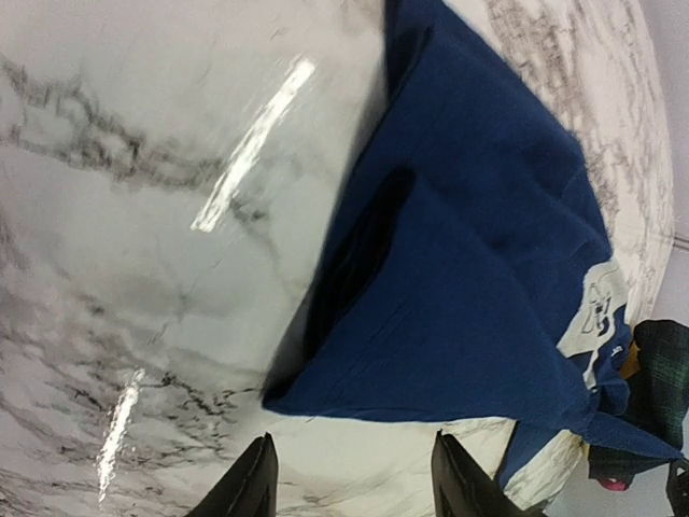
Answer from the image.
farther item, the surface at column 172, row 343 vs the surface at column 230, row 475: the surface at column 172, row 343
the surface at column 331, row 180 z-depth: 128 millimetres
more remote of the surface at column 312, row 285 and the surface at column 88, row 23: the surface at column 312, row 285
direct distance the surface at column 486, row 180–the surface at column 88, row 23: 169 millimetres
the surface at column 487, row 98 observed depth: 133 millimetres
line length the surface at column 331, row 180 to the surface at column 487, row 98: 74 millimetres
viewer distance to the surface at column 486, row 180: 160 millimetres
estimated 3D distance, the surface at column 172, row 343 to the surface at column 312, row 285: 56 millimetres
